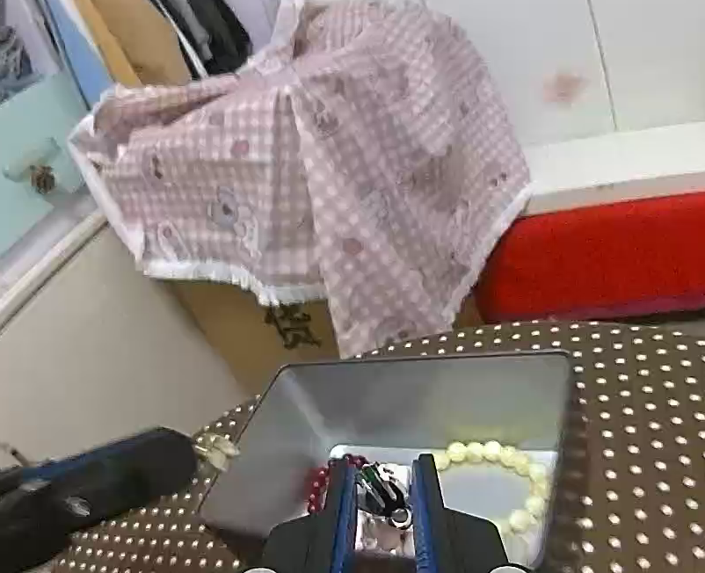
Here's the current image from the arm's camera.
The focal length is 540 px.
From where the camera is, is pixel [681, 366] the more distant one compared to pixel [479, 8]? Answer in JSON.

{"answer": false}

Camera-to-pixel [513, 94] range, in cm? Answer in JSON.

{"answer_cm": 131}

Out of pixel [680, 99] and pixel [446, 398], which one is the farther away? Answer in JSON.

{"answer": "pixel [680, 99]"}

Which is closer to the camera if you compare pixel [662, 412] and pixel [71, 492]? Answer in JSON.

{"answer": "pixel [71, 492]"}

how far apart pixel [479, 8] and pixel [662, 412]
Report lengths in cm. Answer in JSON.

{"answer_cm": 124}

